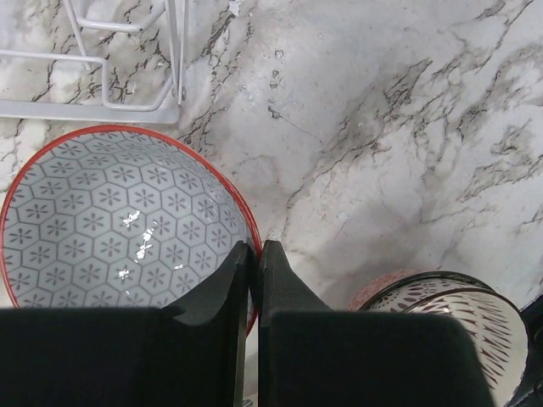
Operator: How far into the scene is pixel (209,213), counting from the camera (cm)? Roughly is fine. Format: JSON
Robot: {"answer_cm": 17}
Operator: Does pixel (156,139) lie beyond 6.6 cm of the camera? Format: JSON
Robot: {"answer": true}
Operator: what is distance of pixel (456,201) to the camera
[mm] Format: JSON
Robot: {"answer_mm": 240}
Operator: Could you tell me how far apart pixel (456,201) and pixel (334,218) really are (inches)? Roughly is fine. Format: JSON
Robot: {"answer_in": 4}
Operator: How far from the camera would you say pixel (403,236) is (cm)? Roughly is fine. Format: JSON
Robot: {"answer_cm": 24}
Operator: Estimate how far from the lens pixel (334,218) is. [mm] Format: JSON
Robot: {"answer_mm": 231}
